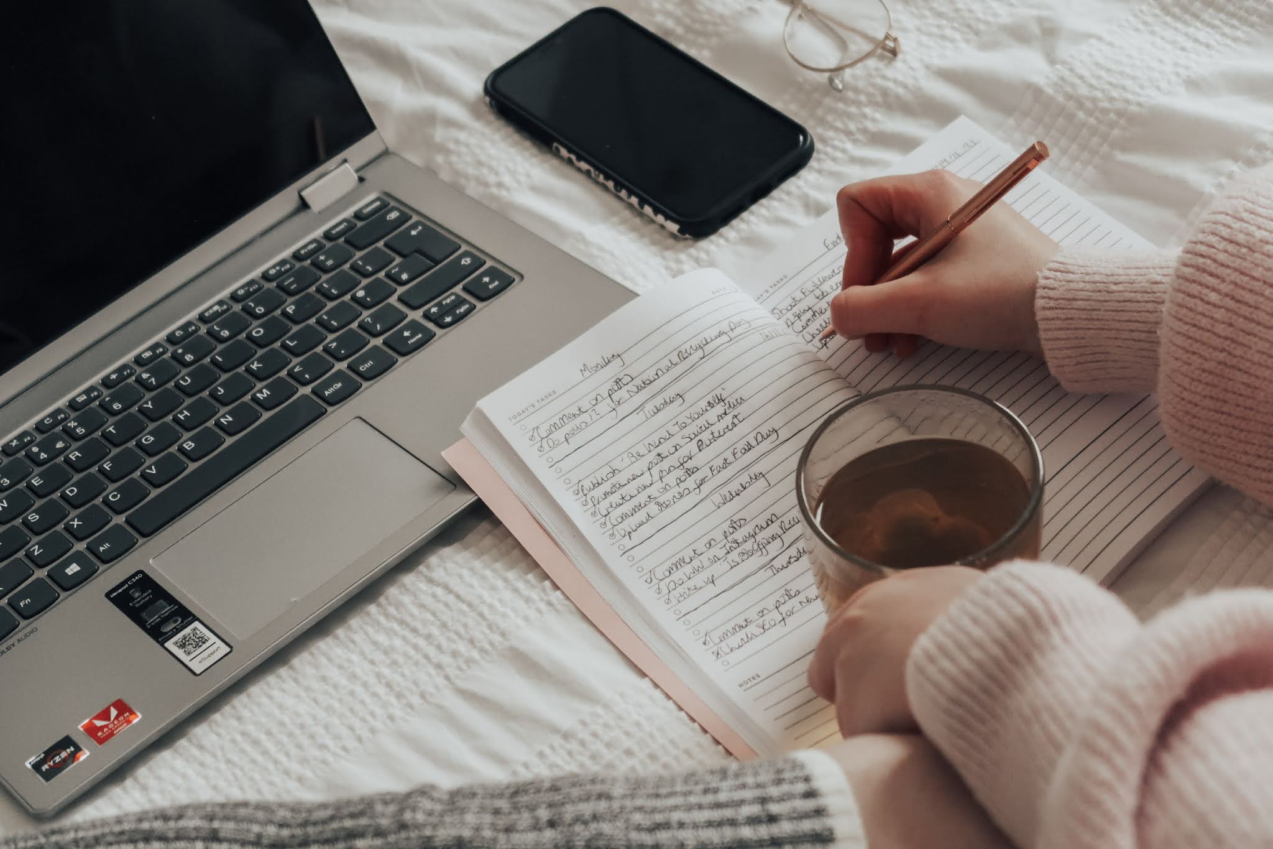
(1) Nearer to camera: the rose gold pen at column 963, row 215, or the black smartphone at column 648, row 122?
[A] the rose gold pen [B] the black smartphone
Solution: A
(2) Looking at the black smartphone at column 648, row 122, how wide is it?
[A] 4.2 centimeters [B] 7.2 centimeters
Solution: B
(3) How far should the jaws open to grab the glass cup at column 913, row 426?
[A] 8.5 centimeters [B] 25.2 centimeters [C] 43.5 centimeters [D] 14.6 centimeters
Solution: A
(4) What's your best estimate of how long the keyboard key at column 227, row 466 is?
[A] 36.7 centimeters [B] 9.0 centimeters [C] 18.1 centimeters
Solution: B
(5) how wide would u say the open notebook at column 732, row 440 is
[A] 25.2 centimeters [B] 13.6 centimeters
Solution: A
